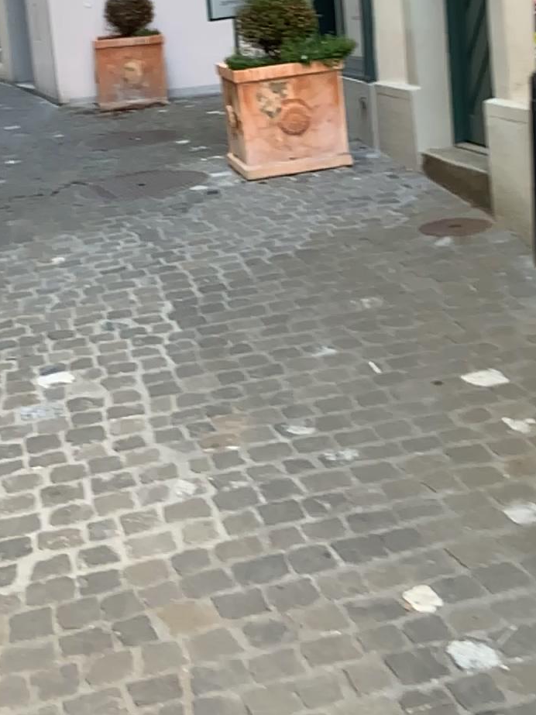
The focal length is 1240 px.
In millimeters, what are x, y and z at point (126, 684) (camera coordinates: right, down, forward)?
(-256, 584, 2318)

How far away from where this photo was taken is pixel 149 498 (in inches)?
118

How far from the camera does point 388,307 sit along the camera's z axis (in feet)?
13.6

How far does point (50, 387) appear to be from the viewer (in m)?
3.74

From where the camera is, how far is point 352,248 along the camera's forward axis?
4754mm

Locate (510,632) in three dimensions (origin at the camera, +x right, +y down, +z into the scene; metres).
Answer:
(0.44, 0.50, 2.38)

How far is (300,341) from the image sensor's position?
3.92m

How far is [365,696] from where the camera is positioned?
2.24 m

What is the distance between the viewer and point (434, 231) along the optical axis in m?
4.84

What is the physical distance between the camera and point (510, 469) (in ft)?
9.82

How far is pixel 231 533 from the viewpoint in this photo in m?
2.80
